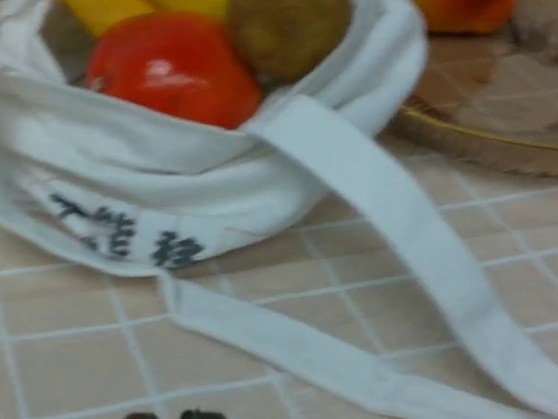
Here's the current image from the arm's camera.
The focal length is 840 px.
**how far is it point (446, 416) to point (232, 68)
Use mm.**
155

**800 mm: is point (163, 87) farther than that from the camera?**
no

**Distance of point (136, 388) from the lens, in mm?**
299

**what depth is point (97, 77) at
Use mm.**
338

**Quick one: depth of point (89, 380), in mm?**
298

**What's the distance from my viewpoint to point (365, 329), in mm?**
341

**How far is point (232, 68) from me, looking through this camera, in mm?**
338

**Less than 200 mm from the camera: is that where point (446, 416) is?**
no

